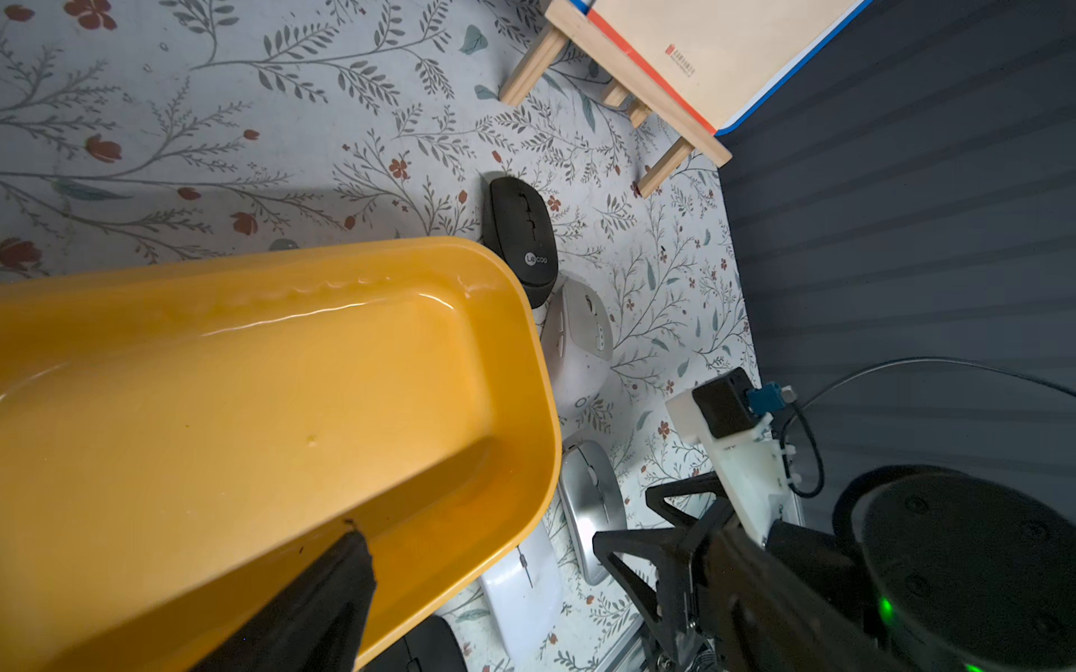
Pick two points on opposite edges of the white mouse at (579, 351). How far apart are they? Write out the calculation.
Real size ≈ 9.3 cm
Opposite edges: (563, 283), (591, 400)
Size in the image = sqrt((591 - 563)^2 + (400 - 283)^2) = 120 px
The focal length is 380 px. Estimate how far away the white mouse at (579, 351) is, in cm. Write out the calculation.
Depth = focal length * real size / size in the image = 380 * 9.3 / 120 = 29.5 cm
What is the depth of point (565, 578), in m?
0.305
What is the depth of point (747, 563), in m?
0.079
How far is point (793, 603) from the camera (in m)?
0.068
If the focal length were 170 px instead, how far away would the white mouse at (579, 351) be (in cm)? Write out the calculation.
Depth = focal length * real size / size in the image = 170 * 9.3 / 120 = 13.2 cm
